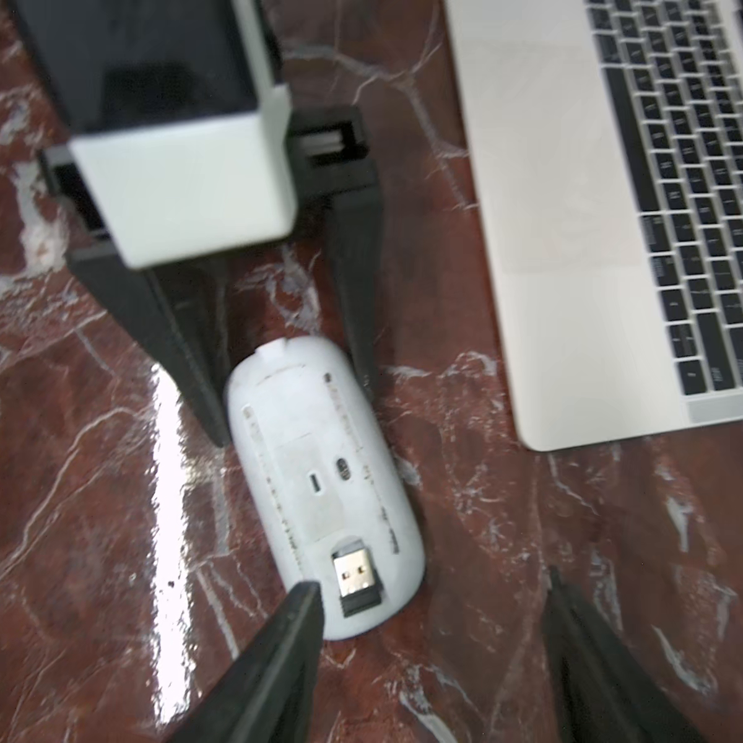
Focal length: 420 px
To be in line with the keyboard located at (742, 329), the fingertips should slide 6.8 in right.
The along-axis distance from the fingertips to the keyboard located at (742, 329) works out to 6.2 in.
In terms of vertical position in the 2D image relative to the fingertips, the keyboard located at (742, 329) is further up.
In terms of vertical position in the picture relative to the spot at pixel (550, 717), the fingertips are further up.
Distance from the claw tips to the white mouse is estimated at 3.3 in.
